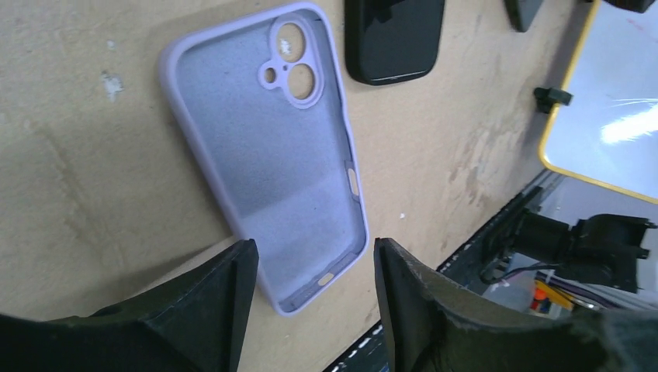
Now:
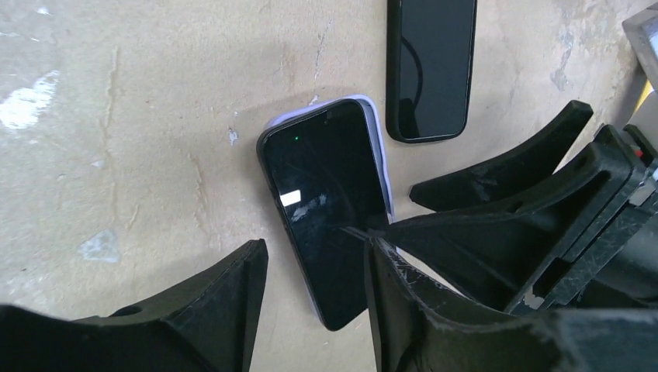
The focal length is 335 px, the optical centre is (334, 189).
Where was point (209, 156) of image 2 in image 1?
[73, 123]
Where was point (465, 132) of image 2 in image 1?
[432, 69]
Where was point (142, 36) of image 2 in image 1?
out of view
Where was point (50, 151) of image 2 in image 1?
out of view
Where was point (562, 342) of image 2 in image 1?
on the gripper
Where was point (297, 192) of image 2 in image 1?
moved
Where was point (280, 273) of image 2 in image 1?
hidden
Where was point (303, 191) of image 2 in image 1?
moved
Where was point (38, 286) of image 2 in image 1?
out of view
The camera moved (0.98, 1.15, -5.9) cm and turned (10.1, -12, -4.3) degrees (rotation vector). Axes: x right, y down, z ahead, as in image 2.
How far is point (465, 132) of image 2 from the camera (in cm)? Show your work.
Match in image 1: (432, 69)
Lens distortion: small
With the camera's turn undone = (432, 69) rotated by (-10.1, 12, 4.3) degrees = (515, 135)
Shift in x = 515 - 465 = 50 px
Pixels from centre = 515 - 334 = 181 px
Depth = (focal length * move right - pixels from centre * move ahead) / shift = (335 * 0.98 - 181 * (-5.9)) / 50 = (328.3 - (-1067.9)) / 50 = 1396.2 / 50 = 27.9 cm
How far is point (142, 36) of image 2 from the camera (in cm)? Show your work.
Match in image 1: out of view, so can't triangulate
Depth by eye: about 15.3 cm
